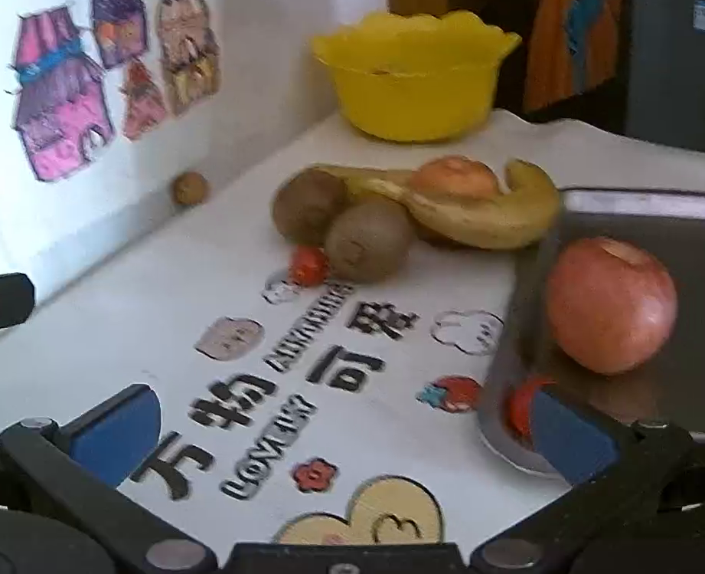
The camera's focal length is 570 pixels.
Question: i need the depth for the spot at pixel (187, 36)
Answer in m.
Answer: ~0.431 metres

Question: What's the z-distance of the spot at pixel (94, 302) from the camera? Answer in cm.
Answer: ~35.3 centimetres

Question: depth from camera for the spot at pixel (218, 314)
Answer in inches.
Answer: ~13.4 inches

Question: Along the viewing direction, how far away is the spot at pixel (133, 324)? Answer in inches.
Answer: ~13.0 inches

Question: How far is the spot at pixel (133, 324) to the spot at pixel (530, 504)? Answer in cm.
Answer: ~24.5 centimetres

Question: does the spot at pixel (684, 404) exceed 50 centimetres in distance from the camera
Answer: no

